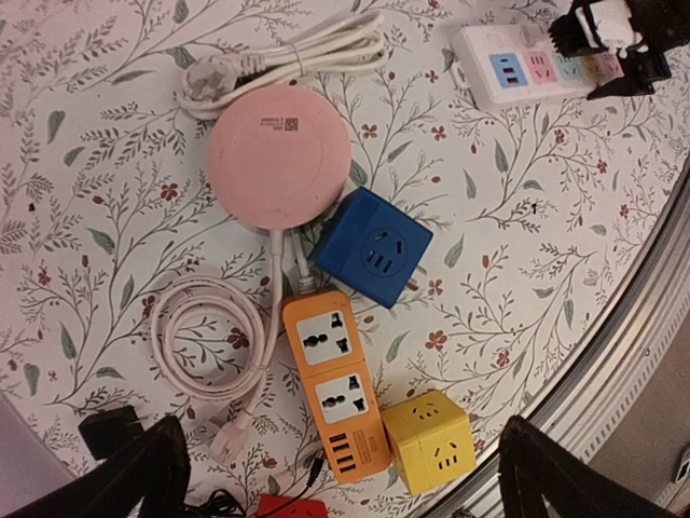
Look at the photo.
Is it false that the white power strip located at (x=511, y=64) sits right of the photo's centre?
no
Suppose a sheet of paper hides the photo's right half. Would most of the white power strip be hidden?
yes
If a printer prints this photo starting from its top edge, which of the white power strip or the pink disc gets printed first?
the white power strip
